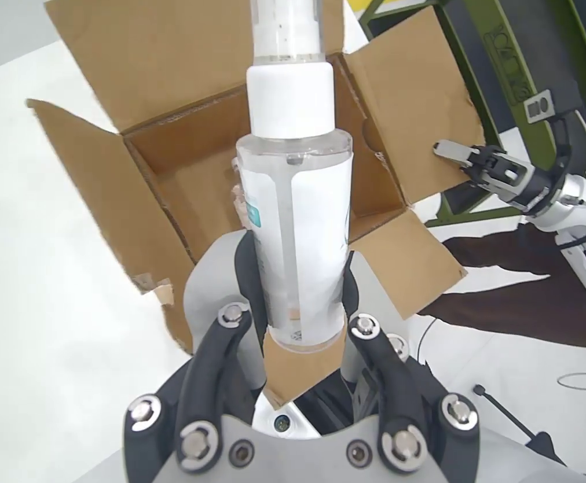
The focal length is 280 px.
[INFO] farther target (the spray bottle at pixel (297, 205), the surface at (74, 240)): surface at (74, 240)
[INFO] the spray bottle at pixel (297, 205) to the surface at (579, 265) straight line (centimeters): 47
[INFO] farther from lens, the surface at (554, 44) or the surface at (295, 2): surface at (554, 44)
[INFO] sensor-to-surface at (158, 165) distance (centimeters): 40
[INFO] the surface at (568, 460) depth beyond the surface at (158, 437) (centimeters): 151
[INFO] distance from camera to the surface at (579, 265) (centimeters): 35
